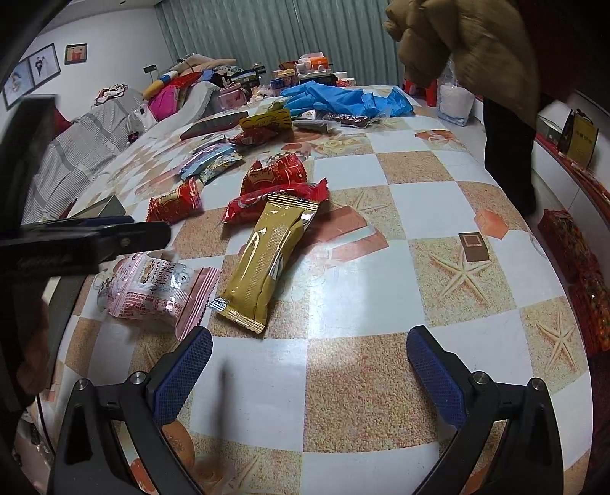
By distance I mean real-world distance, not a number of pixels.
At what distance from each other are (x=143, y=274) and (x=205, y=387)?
10.0 centimetres

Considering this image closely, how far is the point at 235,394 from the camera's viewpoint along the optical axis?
107 mm

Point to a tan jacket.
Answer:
(469, 50)

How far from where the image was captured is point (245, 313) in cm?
12.9

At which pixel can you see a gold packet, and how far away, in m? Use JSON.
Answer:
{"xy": [267, 263], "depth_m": 0.138}

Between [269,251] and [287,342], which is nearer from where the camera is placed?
[287,342]

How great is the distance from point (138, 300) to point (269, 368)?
0.11 metres

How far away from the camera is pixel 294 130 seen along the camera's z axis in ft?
0.99

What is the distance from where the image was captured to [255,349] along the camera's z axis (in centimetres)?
12.2

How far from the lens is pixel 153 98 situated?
1336 millimetres

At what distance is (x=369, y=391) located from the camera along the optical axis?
9.8 centimetres

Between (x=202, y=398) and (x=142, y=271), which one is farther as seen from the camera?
(x=142, y=271)

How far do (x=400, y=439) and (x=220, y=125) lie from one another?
0.52 meters

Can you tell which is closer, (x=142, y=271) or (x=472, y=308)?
(x=472, y=308)

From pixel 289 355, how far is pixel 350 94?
35.9 cm

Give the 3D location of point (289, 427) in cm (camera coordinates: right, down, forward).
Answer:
(-0.9, 8.1, 9.3)

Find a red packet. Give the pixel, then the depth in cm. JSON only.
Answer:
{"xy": [246, 208], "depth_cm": 17.3}

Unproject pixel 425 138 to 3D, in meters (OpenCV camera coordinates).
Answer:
(0.143, -0.149, 0.232)

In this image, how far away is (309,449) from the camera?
8.5 cm

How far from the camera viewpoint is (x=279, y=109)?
0.36 m
